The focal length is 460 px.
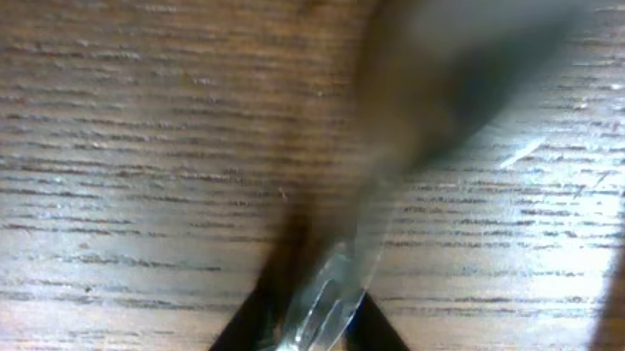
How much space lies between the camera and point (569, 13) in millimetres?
68

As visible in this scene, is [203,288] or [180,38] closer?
[180,38]

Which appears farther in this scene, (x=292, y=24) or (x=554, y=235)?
(x=554, y=235)

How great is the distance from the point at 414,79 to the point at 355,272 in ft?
0.14

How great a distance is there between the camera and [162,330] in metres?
0.10

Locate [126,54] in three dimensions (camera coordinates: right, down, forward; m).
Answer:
(-0.029, -0.019, 0.071)

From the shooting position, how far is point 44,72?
0.07 metres

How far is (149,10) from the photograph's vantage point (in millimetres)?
67

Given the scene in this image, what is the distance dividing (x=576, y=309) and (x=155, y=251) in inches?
3.51

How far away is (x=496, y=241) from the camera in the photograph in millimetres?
90

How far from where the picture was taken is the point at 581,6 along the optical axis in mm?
67

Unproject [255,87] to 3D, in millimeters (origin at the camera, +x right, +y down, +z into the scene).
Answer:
(-9, -14, 74)

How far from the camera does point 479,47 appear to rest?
70 millimetres

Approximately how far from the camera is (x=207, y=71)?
0.07m

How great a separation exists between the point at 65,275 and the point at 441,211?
76 millimetres

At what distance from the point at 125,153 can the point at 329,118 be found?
0.04 m

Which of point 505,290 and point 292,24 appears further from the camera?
point 505,290

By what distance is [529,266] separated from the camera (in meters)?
0.09

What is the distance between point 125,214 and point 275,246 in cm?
2.9

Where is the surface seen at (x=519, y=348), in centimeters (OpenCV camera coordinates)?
(4.7, 4.0, 10.7)

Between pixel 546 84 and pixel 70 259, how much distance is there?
0.308 feet
